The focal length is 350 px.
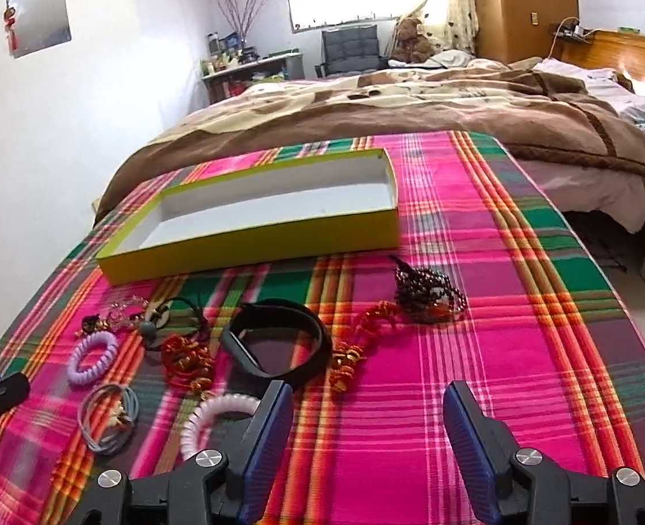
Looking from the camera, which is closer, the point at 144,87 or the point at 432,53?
the point at 144,87

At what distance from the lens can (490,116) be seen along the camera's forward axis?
79.9 cm

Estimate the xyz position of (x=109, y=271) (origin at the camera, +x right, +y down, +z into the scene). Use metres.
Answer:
(-0.203, 0.003, 0.291)

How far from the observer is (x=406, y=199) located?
32.3cm

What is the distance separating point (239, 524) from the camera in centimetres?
5.9

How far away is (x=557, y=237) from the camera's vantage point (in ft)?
0.762

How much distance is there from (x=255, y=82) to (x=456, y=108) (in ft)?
7.005

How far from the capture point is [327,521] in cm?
11.2

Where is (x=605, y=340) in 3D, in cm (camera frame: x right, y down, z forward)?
(15.9, 4.0, 14.9)

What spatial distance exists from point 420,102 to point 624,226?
0.706 metres

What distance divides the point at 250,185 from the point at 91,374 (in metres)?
0.264

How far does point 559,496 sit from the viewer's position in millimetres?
49

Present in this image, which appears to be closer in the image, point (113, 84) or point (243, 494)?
point (243, 494)

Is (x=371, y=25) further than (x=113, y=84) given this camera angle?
Yes

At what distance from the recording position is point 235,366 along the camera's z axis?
0.632 ft

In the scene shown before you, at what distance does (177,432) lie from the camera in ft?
0.526

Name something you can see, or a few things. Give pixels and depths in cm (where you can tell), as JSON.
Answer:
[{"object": "brown blanket", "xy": [425, 100], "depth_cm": 97.3}, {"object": "flower", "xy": [108, 415]}, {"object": "shallow yellow box", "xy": [254, 255], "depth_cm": 27.0}, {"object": "black bangle", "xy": [280, 343]}, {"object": "pale pink coil band", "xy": [211, 411]}, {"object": "plaid cloth", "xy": [540, 352], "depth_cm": 15.6}]

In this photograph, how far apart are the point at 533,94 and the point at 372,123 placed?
758mm
